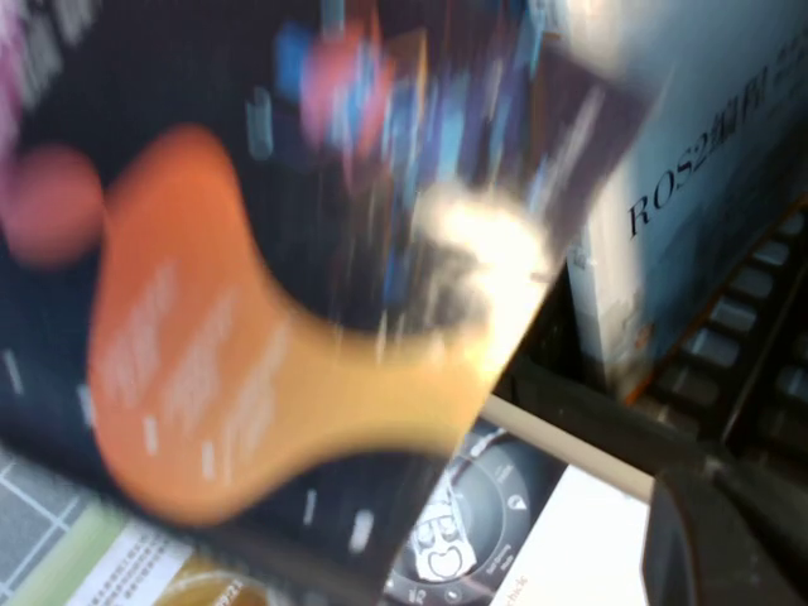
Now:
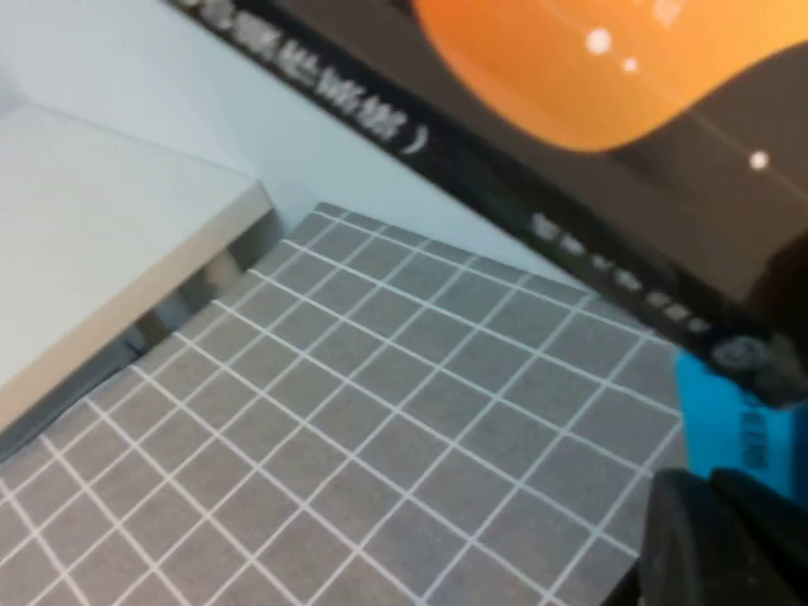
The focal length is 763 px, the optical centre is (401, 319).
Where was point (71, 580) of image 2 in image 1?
out of view
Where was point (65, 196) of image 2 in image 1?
out of view
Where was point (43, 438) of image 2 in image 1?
out of view
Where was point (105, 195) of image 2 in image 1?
out of view
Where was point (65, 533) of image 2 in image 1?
out of view
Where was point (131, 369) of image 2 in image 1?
out of view
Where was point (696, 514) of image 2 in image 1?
on the gripper
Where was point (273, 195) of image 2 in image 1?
out of view
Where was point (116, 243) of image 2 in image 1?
out of view
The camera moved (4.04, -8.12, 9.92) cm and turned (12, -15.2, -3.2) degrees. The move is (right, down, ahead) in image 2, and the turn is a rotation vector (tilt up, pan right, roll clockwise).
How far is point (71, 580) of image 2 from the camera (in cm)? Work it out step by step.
Match in image 1: out of view, so can't triangulate
Depth by eye ~ 45.7 cm
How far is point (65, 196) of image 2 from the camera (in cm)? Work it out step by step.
Match in image 1: out of view, so can't triangulate
Depth by eye ~ 83.9 cm
